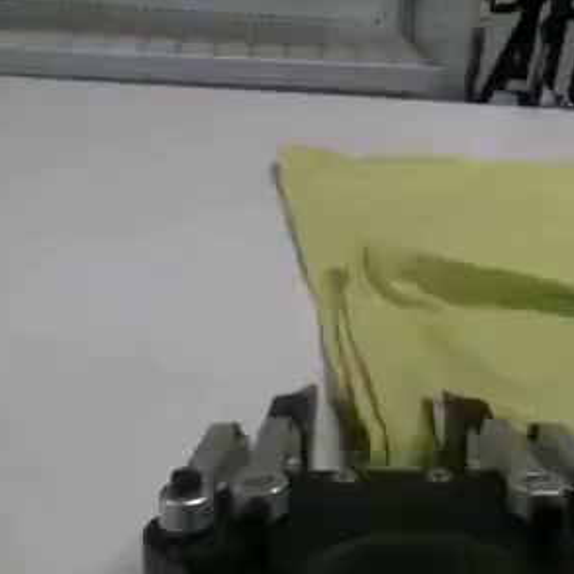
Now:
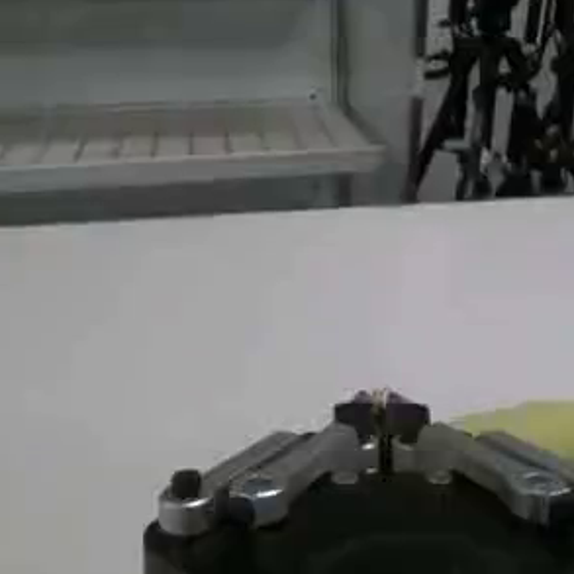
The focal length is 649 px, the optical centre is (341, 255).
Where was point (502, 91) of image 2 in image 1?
[572, 25]
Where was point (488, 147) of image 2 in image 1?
[550, 88]
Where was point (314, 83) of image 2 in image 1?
[380, 6]
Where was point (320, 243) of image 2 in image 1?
[365, 122]
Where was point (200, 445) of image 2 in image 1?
[225, 253]
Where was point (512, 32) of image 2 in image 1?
out of view
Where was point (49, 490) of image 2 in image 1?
[81, 267]
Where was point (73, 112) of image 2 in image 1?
[140, 13]
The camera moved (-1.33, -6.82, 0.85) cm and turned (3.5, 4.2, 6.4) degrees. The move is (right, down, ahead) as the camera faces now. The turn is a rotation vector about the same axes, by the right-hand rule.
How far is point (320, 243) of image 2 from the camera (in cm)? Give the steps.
In image 1: (365, 122)
Lens distortion: small
With the camera's turn undone = (365, 122) rotated by (-3.5, -4.2, -6.4) degrees = (305, 164)
Disparity in y = 164 - 243 = -79 px
Pixels from centre = 164 - 255 = -91 px
Depth = (focal length * move down - pixels from centre * move ahead) / disparity = (649 * (-6.82) - (-91) * 0.85) / (-79) = (-4426.18 - (-77.35)) / (-79) = -4348.83 / (-79) = 55.0 cm
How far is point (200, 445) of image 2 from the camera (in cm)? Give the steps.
In image 1: (225, 253)
Lens distortion: small
With the camera's turn undone = (225, 253) rotated by (-3.5, -4.2, -6.4) degrees = (178, 309)
Disparity in y = 309 - 445 = -136 px
Pixels from centre = 309 - 255 = 54 px
Depth = (focal length * move down - pixels from centre * move ahead) / disparity = (649 * (-6.82) - 54 * 0.85) / (-136) = (-4426.18 - 45.9) / (-136) = -4472.08 / (-136) = 32.9 cm
